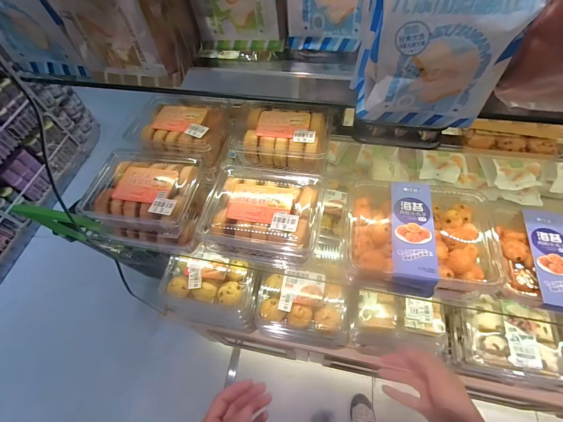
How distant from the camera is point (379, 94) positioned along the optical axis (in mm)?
274

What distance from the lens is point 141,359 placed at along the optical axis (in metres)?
1.470

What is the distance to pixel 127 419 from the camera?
1.352 meters

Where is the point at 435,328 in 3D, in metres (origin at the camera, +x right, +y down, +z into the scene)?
(0.329, 0.252, 0.629)

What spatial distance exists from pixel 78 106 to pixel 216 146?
5.291 feet

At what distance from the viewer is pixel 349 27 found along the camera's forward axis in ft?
1.147

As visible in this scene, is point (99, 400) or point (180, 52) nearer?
point (180, 52)

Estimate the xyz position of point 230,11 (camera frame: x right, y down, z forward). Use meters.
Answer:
(-0.062, -0.240, 0.356)

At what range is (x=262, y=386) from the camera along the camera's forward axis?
0.360 m

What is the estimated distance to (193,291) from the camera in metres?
0.697

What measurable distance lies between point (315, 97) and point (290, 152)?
0.417 feet

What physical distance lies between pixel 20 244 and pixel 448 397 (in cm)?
186.8

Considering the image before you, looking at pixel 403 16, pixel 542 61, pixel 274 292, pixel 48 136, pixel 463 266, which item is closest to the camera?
pixel 403 16

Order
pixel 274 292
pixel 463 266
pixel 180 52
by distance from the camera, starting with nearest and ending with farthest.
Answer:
pixel 180 52 < pixel 463 266 < pixel 274 292

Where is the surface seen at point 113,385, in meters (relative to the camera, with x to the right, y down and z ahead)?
(-0.785, 0.815, 1.379)

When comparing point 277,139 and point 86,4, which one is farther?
point 277,139

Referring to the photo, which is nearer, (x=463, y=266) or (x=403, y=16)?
(x=403, y=16)

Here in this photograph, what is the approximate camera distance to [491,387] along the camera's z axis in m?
0.796

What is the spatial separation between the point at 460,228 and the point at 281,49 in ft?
1.204

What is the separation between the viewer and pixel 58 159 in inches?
63.15

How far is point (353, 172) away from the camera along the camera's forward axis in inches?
41.09

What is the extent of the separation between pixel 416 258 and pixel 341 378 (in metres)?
1.025

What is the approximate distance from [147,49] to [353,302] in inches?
25.21
